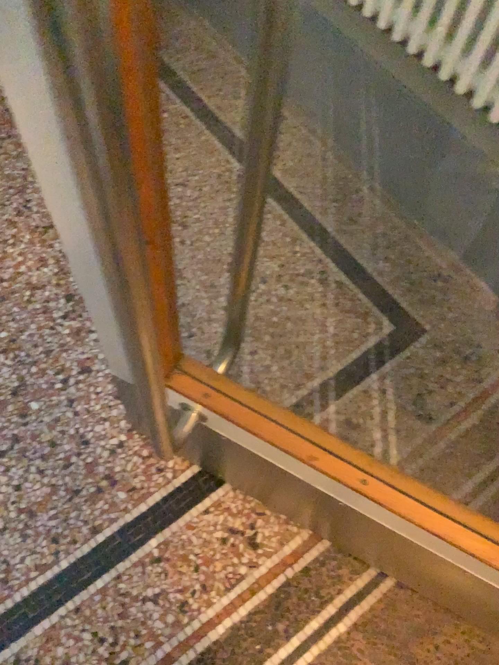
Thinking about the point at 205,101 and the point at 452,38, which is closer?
the point at 452,38

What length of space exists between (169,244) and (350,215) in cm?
101

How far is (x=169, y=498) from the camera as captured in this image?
1.12 m

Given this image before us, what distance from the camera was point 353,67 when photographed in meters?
1.40

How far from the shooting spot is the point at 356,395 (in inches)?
49.4

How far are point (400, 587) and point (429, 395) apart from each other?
414 millimetres

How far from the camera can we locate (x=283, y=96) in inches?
62.8

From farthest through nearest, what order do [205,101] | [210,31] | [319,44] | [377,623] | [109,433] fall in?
[210,31], [205,101], [319,44], [109,433], [377,623]

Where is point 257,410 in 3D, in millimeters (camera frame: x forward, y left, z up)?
(763, -12, -117)

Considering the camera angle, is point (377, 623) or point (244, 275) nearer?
point (244, 275)

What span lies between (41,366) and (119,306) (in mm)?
794

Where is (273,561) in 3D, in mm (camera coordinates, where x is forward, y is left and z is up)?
(1076, -47, -457)

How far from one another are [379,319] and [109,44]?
120 centimetres

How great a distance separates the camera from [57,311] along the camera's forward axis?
130 cm

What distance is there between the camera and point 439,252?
57.1 inches

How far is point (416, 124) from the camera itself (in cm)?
133

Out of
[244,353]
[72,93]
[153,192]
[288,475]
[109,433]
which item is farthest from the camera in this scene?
[244,353]

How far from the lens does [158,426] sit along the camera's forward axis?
0.60 metres

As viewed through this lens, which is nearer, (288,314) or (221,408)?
(221,408)

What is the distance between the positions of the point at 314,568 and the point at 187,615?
25cm

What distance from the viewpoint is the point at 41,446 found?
115cm

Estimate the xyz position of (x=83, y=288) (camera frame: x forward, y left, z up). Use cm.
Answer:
(65, 20, 4)

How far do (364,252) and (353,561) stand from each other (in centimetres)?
75
